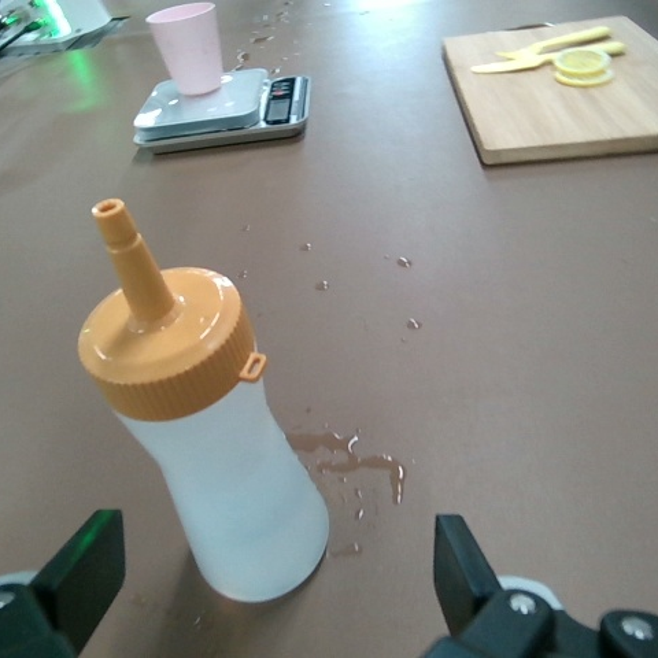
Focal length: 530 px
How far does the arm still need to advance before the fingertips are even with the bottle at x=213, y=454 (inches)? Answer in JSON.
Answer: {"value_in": 0.7}
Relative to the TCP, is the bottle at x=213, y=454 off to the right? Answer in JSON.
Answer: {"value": false}
